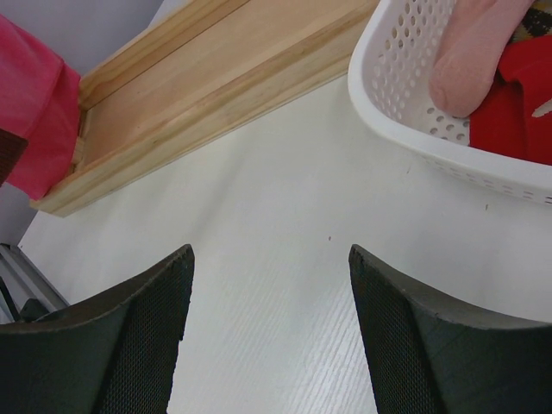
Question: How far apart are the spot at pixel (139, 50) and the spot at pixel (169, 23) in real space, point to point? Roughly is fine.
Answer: Straight line: 72 millimeters.

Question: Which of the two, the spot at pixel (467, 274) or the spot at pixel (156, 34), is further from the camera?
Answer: the spot at pixel (156, 34)

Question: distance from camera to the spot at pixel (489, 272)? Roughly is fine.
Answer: About 224 millimeters.

